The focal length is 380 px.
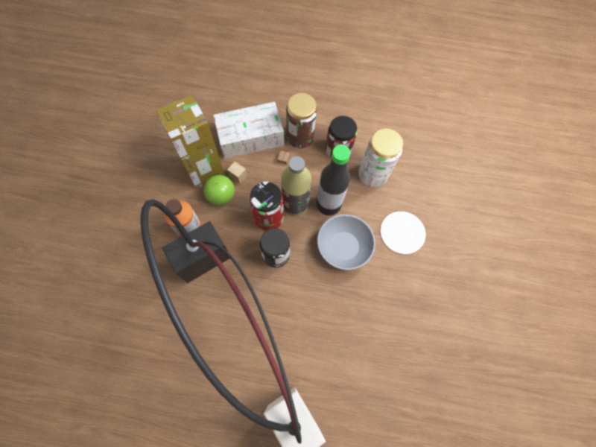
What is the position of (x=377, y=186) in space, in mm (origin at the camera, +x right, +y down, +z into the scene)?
(189, -88, 911)

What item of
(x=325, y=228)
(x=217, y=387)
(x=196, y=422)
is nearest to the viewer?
(x=217, y=387)

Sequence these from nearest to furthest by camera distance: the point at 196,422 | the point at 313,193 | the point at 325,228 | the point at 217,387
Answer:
the point at 217,387, the point at 196,422, the point at 325,228, the point at 313,193

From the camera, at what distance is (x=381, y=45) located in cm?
107.5

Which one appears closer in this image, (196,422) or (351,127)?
(196,422)

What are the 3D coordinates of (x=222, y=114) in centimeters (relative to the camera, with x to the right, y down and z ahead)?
(-17.9, -25.9, 90.6)

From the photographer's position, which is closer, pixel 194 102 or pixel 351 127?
pixel 194 102

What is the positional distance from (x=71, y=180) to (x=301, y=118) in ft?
1.85

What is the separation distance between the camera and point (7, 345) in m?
0.77

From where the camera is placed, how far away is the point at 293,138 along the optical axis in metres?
0.91

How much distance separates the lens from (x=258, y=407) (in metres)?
0.74

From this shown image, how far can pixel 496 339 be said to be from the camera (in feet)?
2.63

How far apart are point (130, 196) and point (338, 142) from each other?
501mm

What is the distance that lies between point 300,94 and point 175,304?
52.9 centimetres

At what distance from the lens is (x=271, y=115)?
909 millimetres

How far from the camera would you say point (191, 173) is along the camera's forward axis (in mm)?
841

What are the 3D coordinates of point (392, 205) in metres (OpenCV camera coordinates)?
(0.222, -0.041, 0.902)

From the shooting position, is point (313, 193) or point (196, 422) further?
point (313, 193)

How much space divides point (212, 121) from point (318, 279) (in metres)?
0.48

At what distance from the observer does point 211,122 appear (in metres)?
0.97

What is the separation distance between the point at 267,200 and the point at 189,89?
0.45 metres

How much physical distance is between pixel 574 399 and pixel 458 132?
0.64m

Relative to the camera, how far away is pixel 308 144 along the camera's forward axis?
0.94m
